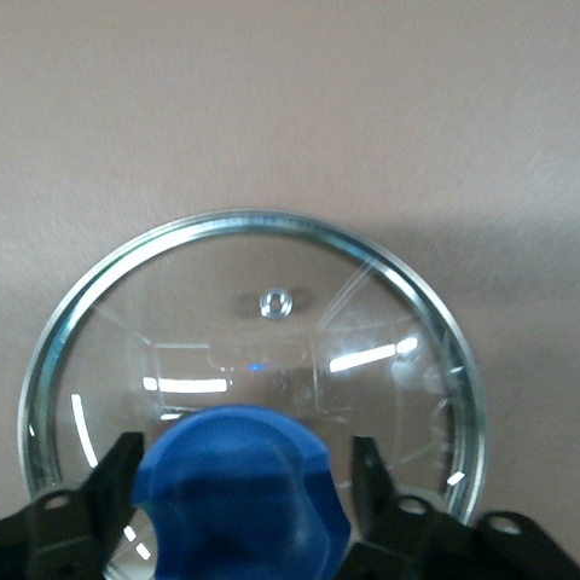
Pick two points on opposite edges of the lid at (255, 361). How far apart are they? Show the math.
Physical span ≈ 16.6 cm
Opposite edges: (38, 342), (479, 382)
Span in the image = √((479 − 38)² + (382 − 342)²) = 443 px
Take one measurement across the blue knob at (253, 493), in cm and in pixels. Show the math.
Physical span ≈ 5.6 cm
Opposite edges: (132, 493), (336, 493)
Span in the image = 336 − 132 = 204 px
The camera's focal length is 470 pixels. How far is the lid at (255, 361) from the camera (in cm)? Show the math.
Distance from the camera = focal length × physical span / span in the image = 470 × 16.6 / 443 = 17.6 cm
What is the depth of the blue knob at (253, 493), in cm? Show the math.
Distance from the camera = focal length × physical span / span in the image = 470 × 5.6 / 204 = 12.9 cm
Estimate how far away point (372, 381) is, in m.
0.179
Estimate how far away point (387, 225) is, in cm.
17.5
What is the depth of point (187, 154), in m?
0.174
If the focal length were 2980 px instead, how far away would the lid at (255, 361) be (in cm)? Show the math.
Distance from the camera = focal length × physical span / span in the image = 2980 × 16.6 / 443 = 111.7 cm
